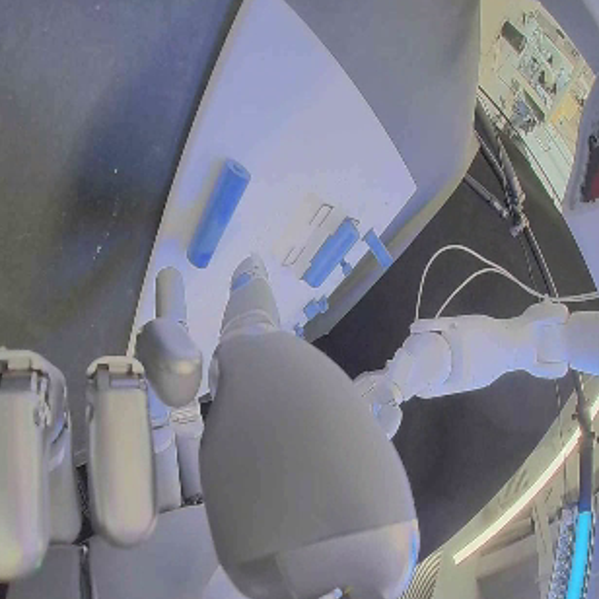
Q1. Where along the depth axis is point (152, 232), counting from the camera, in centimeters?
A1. 12.1

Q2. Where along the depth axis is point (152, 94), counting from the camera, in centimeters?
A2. 7.7

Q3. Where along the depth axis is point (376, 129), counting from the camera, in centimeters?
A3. 20.3

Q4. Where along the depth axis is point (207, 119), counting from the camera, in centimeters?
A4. 9.8

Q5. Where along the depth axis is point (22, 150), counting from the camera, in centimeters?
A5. 4.9

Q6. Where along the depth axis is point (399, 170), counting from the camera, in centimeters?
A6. 29.9

